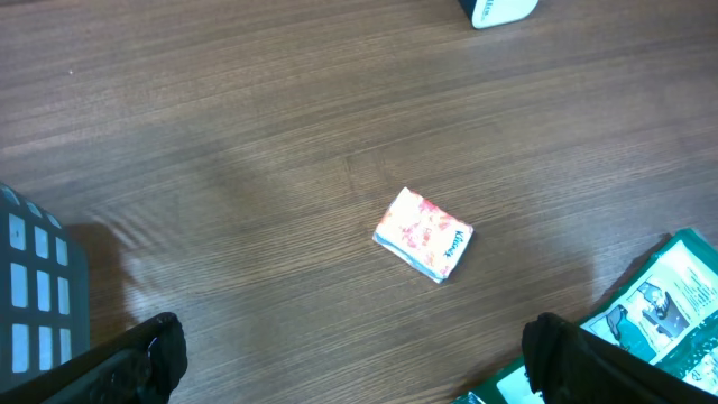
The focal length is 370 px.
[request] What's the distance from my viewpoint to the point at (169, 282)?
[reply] Roughly 31.3 cm.
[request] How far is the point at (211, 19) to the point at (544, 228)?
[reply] The distance is about 42.9 cm.
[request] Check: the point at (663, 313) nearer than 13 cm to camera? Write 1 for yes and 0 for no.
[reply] 0
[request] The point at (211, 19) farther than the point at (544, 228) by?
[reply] 6.4 cm, approximately.
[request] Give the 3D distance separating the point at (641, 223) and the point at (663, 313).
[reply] About 9.1 cm apart.
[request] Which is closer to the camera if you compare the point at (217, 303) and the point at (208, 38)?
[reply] The point at (217, 303), it seems.
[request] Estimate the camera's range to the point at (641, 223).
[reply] 36.2 cm from the camera.
